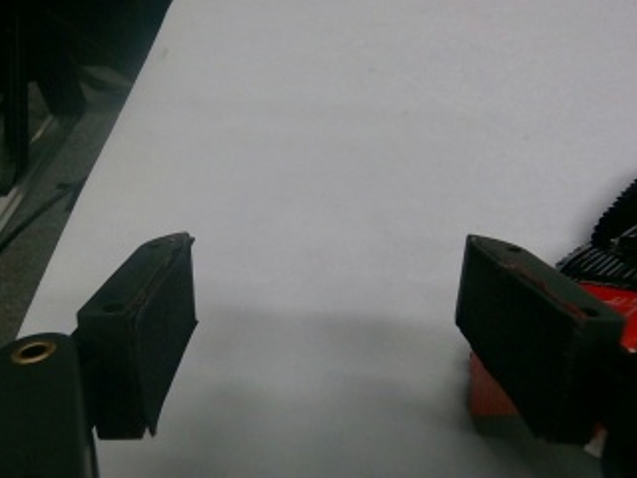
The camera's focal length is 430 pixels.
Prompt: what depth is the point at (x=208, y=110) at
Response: 190 millimetres

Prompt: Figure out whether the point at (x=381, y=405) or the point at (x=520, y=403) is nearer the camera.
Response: The point at (x=520, y=403)

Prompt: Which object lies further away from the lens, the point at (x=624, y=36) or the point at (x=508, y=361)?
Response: The point at (x=624, y=36)

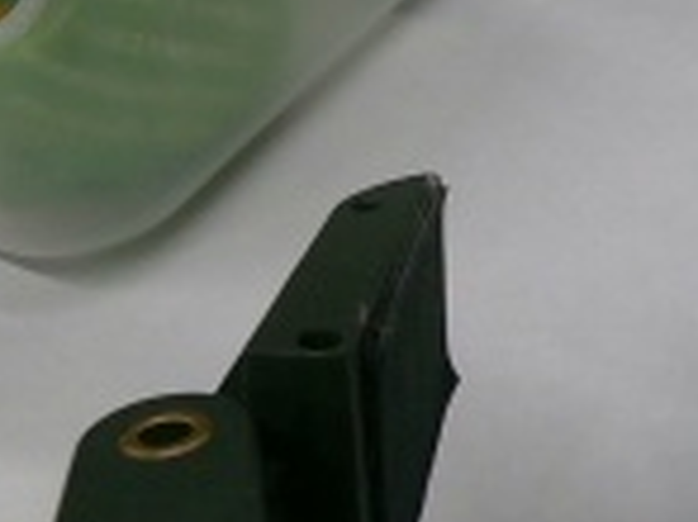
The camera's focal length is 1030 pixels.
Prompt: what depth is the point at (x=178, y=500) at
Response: 70 millimetres

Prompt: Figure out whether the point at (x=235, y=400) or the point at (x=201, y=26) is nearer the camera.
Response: The point at (x=235, y=400)

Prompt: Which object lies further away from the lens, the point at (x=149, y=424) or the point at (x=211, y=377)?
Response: The point at (x=211, y=377)

